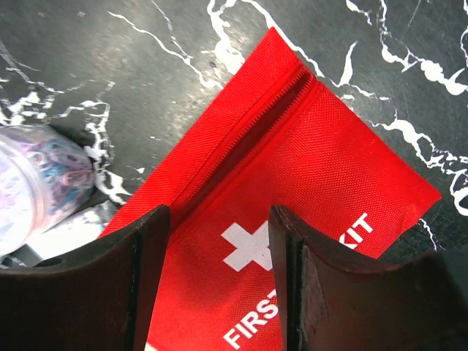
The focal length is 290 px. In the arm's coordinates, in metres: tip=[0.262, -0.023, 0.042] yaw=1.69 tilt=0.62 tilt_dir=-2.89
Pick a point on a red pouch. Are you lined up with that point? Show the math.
Red pouch: pixel (276, 140)
Going straight down, the gripper lands at: (221, 203)
Error right in the image ≈ 0.029 m
Error up in the image ≈ 0.035 m
Image right, in the arm's axes = (cos(yaw), sin(yaw)) = (cos(1.69), sin(1.69)) = (-0.119, 0.993)
Image up, in the arm's axes = (-sin(yaw), cos(yaw)) = (-0.993, -0.119)
Move = error right × image right + error up × image up = 0.029 × (-0.119, 0.993) + 0.035 × (-0.993, -0.119) = (-0.038, 0.025) m
Target = tip + move = (0.262, -0.023) + (-0.038, 0.025) = (0.224, 0.002) m
Distance to move = √((-0.038)² + 0.025²) = 0.045 m
Lined up (within 0.02 m)? 0.045 ≥ 0.02, so no
